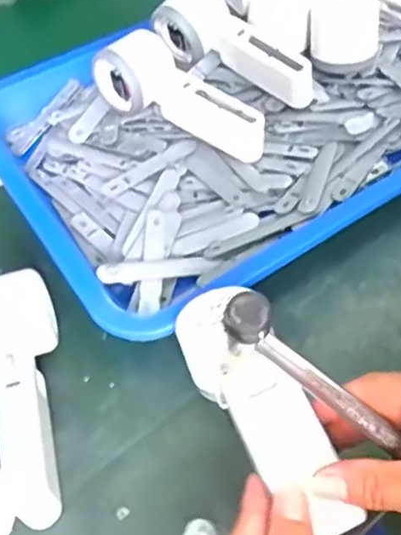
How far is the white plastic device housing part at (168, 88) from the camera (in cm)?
53.8
